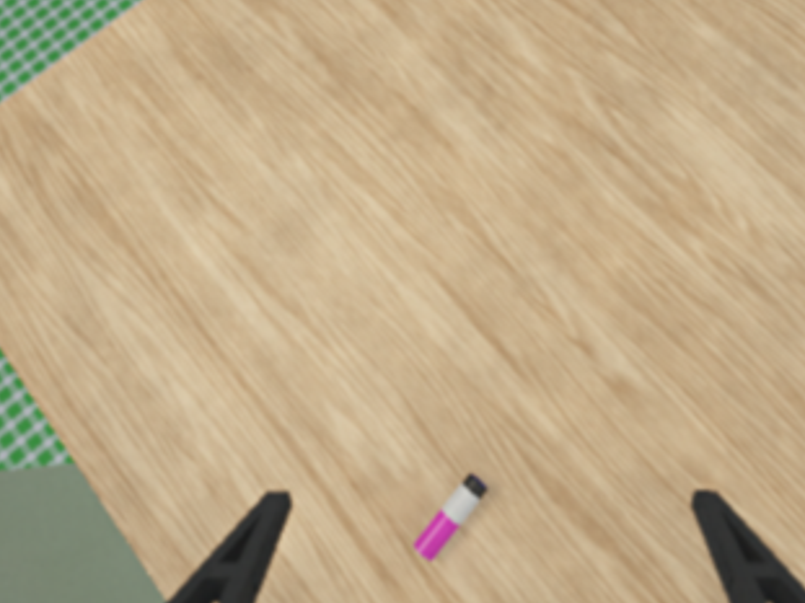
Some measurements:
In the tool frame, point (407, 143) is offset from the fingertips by 5.6 centimetres to the left, 1.5 centimetres up and 29.2 centimetres forward.
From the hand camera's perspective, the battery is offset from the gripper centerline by 15.3 centimetres down.
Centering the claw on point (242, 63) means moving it 17.8 centimetres to the left and 6.2 centimetres up.
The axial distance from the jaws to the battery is 12.7 centimetres.
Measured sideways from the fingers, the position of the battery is 2.1 centimetres to the left.
